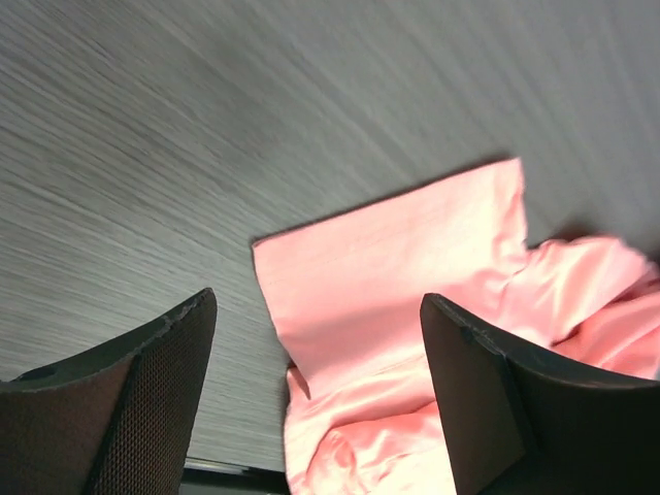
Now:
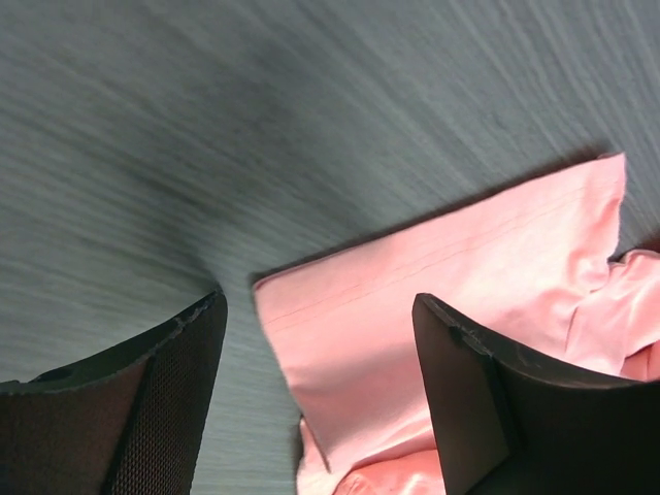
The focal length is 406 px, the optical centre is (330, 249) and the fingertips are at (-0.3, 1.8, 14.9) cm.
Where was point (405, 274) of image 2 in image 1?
[364, 245]
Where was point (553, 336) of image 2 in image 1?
[488, 306]
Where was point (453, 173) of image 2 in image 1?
[394, 168]
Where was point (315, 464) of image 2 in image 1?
[300, 407]
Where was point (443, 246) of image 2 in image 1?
[391, 225]
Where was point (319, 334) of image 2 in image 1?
[300, 290]
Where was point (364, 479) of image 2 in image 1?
[342, 435]
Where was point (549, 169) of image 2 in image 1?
[464, 168]
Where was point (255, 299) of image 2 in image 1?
[253, 257]
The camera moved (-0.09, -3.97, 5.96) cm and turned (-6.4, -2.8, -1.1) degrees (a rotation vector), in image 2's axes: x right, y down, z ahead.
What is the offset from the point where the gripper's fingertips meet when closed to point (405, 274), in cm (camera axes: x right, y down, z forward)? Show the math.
Same point in image 1: (364, 245)
Lens distortion: small
Without the rotation = (364, 245) rotated by (6.4, 2.8, 1.1) degrees = (385, 200)
Disparity in y = 200 − 274 = -74 px
Pixels from centre = 200 − 249 = -49 px
Depth = (focal length × move down − pixels from centre × move ahead) ÷ disparity = (406 × (-3.97) − (-49) × 5.96) ÷ (-74) = (-1611.82 − (-292.04)) ÷ (-74) = -1319.78 ÷ (-74) = 17.8 cm
Right of the camera = (x − centre x) × depth ÷ focal length = (405 − 330) × 17.8 ÷ 406 = 3.3 cm
Down from the camera = (y − centre y) × depth ÷ focal length = (274 − 249) × 17.8 ÷ 406 = 1.1 cm
From the fingertips = (right, down, depth) − fingertips = (3.3, 1.1, 17.8) − (-0.3, 1.8, 14.9) = (3.6, -0.7, 2.9) cm
Is that point where the fingertips would close? no
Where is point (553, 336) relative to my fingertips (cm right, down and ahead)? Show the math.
Same point in image 1: (488, 306)
Lens distortion: small
Without the rotation = (488, 306) rotated by (6.4, 2.8, 1.1) degrees = (509, 264)
Disparity in y = 264 − 336 = -72 px
Pixels from centre = 264 − 249 = 15 px
Depth = (focal length × move down − pixels from centre × move ahead) ÷ disparity = (406 × (-3.97) − 15 × 5.96) ÷ (-72) = (-1611.82 − 89.4) ÷ (-72) = -1701.22 ÷ (-72) = 23.6 cm
Right of the camera = (x − centre x) × depth ÷ focal length = (553 − 330) × 23.6 ÷ 406 = 13.0 cm
Down from the camera = (y − centre y) × depth ÷ focal length = (336 − 249) × 23.6 ÷ 406 = 5.1 cm
From the fingertips = (right, down, depth) − fingertips = (13.0, 5.1, 23.6) − (-0.3, 1.8, 14.9) = (13.3, 3.3, 8.7) cm
Is that point where the fingertips would close? no
